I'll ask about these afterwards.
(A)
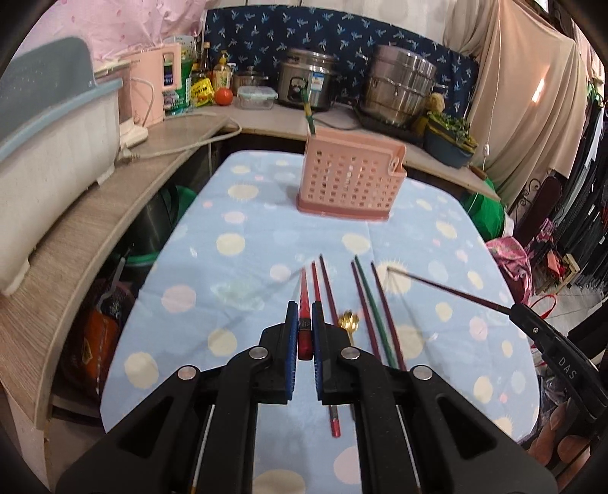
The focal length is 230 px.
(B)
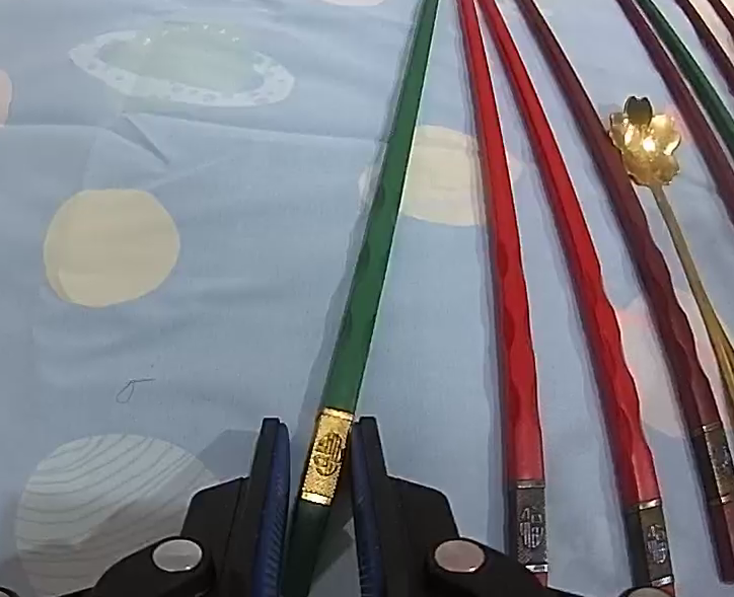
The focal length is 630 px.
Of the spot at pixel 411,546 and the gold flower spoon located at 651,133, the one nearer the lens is the spot at pixel 411,546.
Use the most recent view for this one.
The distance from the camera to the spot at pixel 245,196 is 15 cm.
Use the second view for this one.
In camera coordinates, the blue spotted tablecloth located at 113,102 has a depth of 16 cm.
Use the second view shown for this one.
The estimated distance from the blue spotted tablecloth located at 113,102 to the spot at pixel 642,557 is 18 cm.
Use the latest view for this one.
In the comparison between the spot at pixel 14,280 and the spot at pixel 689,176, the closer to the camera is the spot at pixel 14,280.
